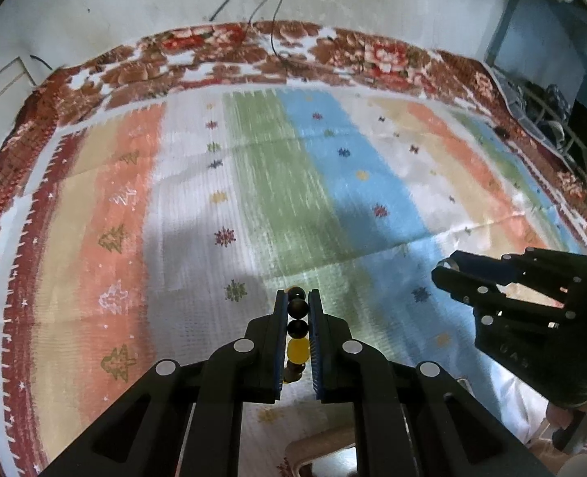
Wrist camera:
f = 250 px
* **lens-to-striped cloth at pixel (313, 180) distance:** 322 millimeters
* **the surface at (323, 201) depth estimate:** 305 millimeters
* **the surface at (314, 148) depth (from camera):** 363 millimeters
